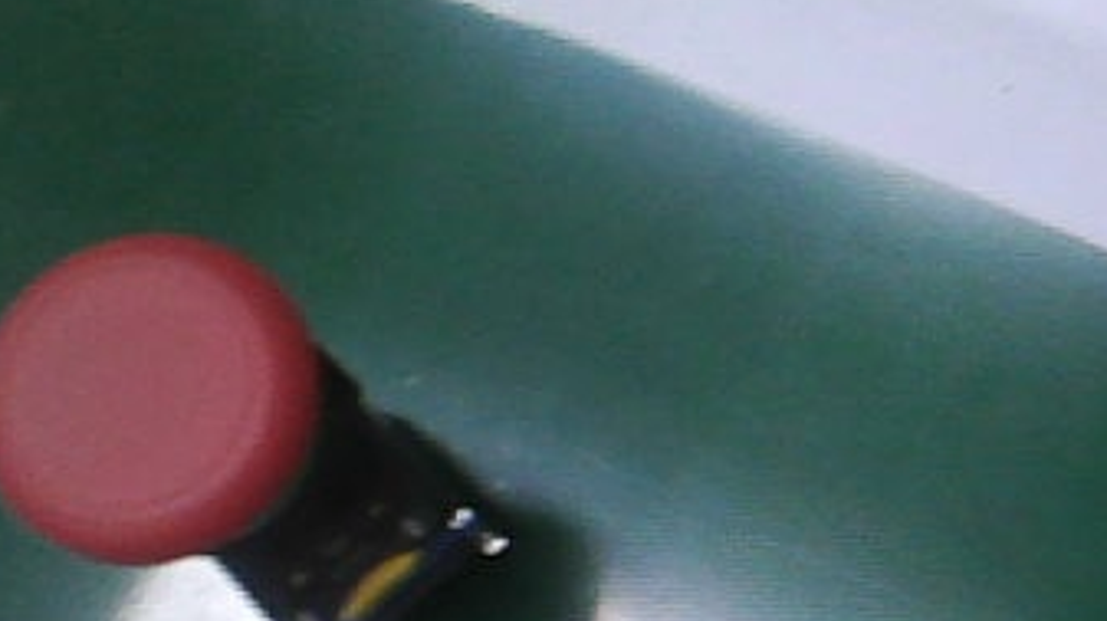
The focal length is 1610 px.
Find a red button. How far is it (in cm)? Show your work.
Location: (142, 389)
Endpoints: (146, 238), (146, 563)
Apparent span = 563 - 238 = 325 px
Actual span: about 3.5 cm
Depth = focal length * actual span / apparent span = 1610 * 3.5 / 325 = 17.3 cm
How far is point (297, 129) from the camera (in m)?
0.27
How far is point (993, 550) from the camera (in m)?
0.24
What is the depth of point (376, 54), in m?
0.27
